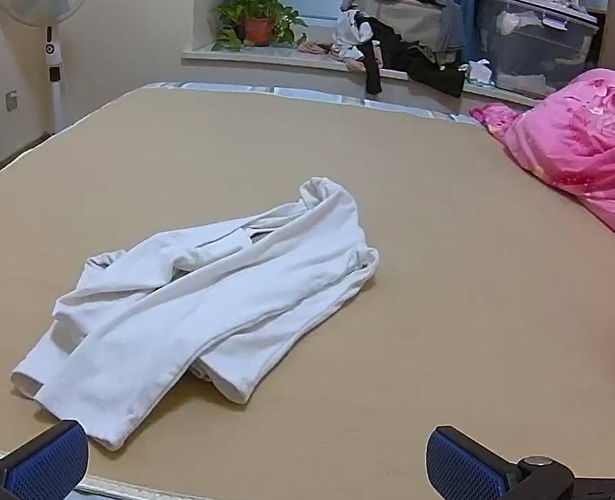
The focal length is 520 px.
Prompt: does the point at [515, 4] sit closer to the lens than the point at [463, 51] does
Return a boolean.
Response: true

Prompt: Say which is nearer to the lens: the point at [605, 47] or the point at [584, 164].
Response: point at [584, 164]

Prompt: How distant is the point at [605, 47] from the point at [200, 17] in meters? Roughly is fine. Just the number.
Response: 2.3

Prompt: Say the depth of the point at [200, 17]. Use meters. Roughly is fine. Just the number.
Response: 2.6

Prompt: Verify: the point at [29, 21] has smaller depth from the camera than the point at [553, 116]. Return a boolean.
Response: false

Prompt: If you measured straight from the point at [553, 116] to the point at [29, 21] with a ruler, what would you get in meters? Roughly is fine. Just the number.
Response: 2.4

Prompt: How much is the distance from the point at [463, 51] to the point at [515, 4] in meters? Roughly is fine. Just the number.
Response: 0.5

